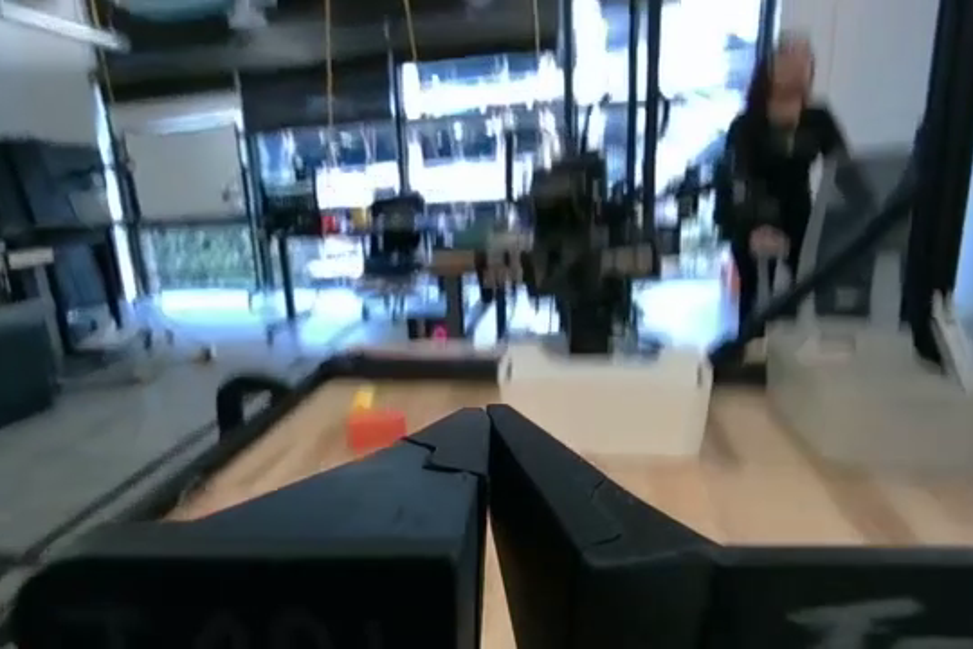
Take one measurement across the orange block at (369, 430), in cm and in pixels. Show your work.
True size ≈ 6.0 cm
Edge pixels: (348, 430), (406, 430)
Apparent size = 406 - 348 = 58 px
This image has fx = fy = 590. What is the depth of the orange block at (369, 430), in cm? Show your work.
Distance from the camera = focal length × true size / apparent size = 590 × 6.0 / 58 = 61.0 cm
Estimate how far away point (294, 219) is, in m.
4.52
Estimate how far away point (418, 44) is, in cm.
430.9
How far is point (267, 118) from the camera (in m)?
4.65
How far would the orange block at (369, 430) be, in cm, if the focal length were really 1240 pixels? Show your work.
Distance from the camera = focal length × true size / apparent size = 1240 × 6.0 / 58 = 128.3 cm
